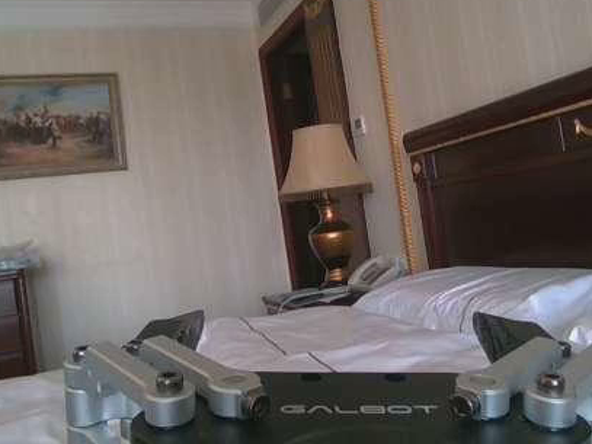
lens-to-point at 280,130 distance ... 3.8 m
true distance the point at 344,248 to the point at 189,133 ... 1.6 m
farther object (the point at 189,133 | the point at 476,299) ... the point at 189,133
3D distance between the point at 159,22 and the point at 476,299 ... 3.0 m
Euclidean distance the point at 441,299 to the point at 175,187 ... 2.5 m
